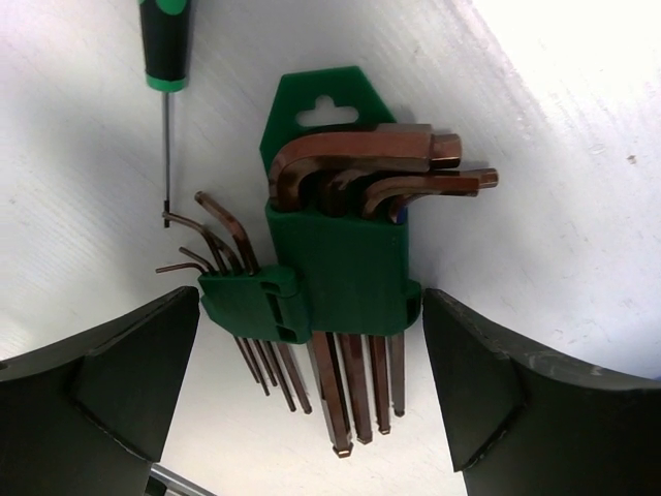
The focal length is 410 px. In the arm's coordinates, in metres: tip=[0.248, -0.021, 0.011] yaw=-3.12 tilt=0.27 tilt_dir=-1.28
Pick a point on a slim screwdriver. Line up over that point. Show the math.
Slim screwdriver: at (163, 18)
Spot straight below the gripper: (308, 297)
Gap right in the image ≈ -0.029 m
Gap up in the image ≈ 0.092 m
Image right, in the arm's axes = (cos(yaw), sin(yaw)) = (cos(-3.12), sin(-3.12)) = (-1.000, -0.022)
Image up, in the arm's axes = (-sin(yaw), cos(yaw)) = (0.022, -1.000)
Move = gap right × image right + gap up × image up = -0.029 × (-1.000, -0.022) + 0.092 × (0.022, -1.000) = (0.031, -0.091) m
Target = tip + move = (0.248, -0.021) + (0.031, -0.091) = (0.279, -0.112) m
Distance to move = √(0.031² + (-0.091)²) = 0.096 m
Lined up before moving (within 0.02 m)? 0.096 ≥ 0.02, so no
